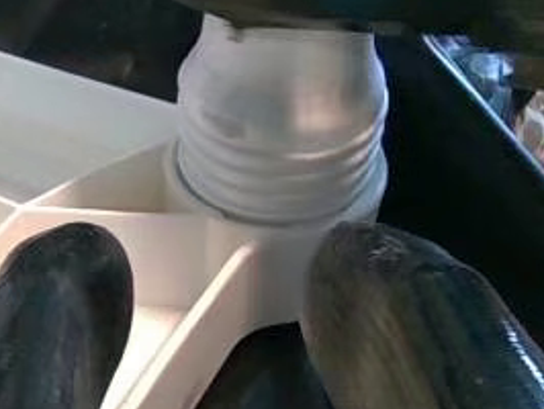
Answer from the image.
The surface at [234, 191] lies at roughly 168 mm from the camera.
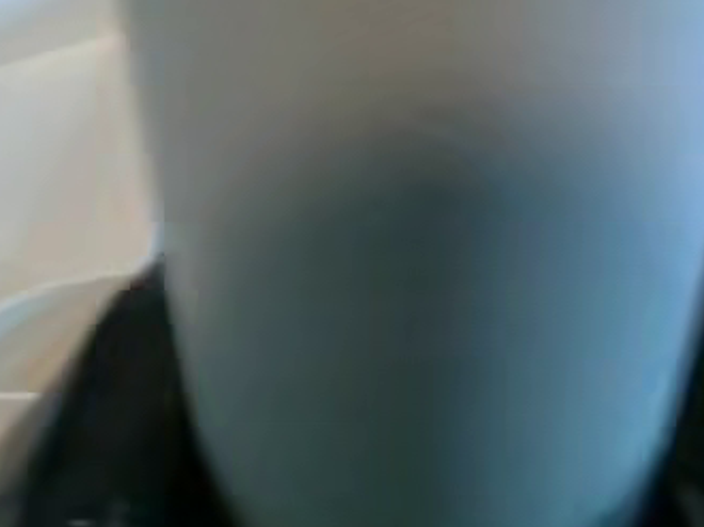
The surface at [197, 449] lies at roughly 61 mm from the camera.
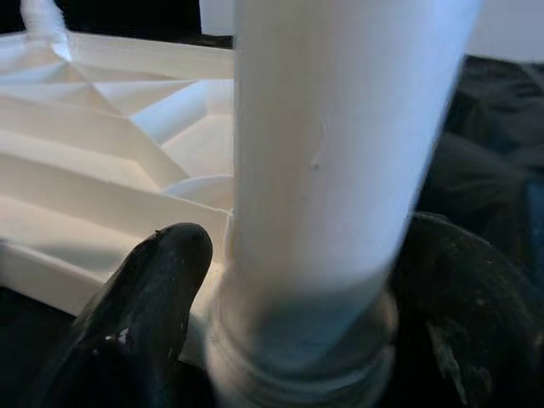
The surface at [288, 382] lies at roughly 72 mm from the camera.
